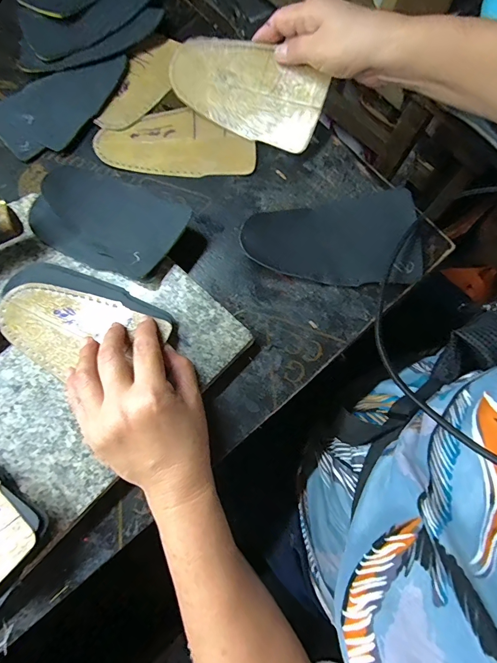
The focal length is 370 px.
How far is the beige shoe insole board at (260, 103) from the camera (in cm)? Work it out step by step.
Edge pixels: (172, 57), (320, 115)
Real span ~ 16.0 cm
Span in pixels = sqrt((320 - 172)**2 + (115 - 57)**2) = 159 px
Distance = focal length * real span / span in pixels = 370 * 16.0 / 159 = 37.2 cm
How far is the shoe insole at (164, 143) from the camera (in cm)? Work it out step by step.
Edge pixels: (93, 138), (255, 147)
Real span ~ 17.2 cm
Span in pixels = sqrt((255 - 93)**2 + (147 - 138)**2) = 162 px
Distance = focal length * real span / span in pixels = 370 * 17.2 / 162 = 39.3 cm
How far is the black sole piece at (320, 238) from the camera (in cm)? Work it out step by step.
Edge pixels: (240, 241), (416, 216)
Real span ~ 17.1 cm
Span in pixels = sqrt((416 - 240)**2 + (241 - 216)**2) = 178 px
Distance = focal length * real span / span in pixels = 370 * 17.1 / 178 = 35.5 cm
